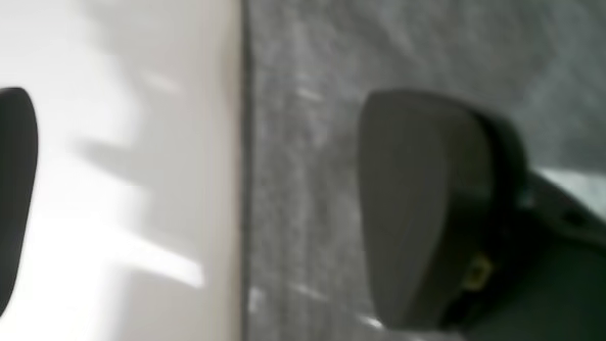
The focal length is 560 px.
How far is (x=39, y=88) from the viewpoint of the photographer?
0.727ft

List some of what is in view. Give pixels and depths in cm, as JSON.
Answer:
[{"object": "shirt", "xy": [565, 48], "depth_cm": 23.8}]

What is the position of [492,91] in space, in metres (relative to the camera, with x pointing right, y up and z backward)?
(0.072, 0.031, -0.232)

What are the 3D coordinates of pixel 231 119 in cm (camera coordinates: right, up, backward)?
(-3.0, 2.1, -22.3)

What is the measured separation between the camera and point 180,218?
21.3cm

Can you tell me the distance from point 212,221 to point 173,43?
7.8 cm

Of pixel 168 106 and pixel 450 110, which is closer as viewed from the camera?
pixel 450 110

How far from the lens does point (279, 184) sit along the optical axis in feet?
0.716

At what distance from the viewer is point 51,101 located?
0.220m

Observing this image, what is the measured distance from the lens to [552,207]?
7.9 centimetres

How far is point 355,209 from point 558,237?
14.5cm

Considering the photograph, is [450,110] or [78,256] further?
[78,256]

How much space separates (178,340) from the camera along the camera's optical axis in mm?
203

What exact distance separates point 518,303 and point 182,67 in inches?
6.98

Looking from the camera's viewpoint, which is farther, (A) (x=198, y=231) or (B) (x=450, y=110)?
(A) (x=198, y=231)

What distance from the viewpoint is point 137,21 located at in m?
0.231

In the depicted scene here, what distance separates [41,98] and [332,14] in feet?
0.418

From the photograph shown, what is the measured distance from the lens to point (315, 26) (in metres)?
0.234
